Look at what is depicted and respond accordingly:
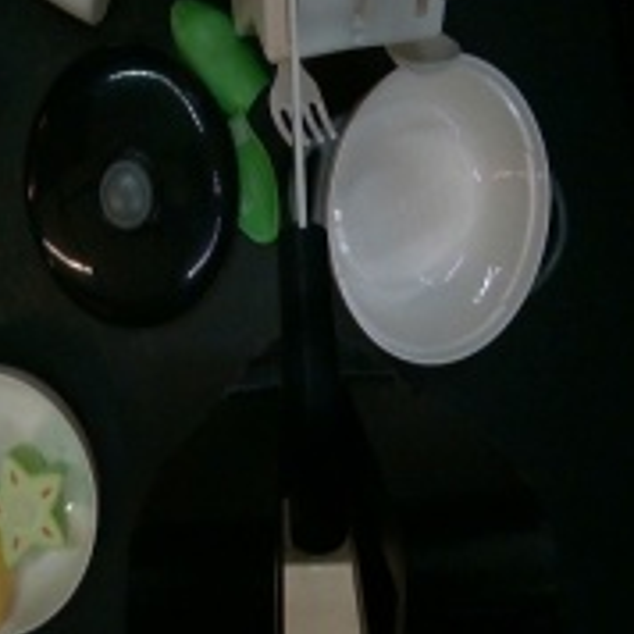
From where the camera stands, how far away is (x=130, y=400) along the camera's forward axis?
313mm

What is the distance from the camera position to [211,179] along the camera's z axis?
294 mm

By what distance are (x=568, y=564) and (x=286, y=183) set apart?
0.910 ft

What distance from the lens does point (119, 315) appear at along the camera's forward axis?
29.8 cm

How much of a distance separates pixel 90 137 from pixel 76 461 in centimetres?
13.1

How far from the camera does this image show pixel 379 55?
1.024 ft

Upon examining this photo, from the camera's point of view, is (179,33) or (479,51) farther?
(479,51)

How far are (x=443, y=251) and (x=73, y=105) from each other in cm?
21.1

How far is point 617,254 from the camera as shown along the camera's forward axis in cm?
36.4

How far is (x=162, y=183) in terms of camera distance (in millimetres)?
286

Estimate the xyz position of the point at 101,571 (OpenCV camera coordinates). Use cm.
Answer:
(-12.8, 11.4, 32.8)

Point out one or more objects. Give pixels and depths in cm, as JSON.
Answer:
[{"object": "white bowl", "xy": [436, 186], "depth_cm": 32.4}, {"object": "black disc", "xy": [137, 186], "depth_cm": 26.7}]

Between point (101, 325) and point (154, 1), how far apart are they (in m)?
0.133

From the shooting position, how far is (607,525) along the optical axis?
0.397m

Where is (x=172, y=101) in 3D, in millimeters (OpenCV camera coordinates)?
(-75, -84, 284)

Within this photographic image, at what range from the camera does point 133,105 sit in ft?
0.919

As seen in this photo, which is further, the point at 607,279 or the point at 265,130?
the point at 607,279

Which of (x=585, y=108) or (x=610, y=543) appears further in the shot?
(x=610, y=543)
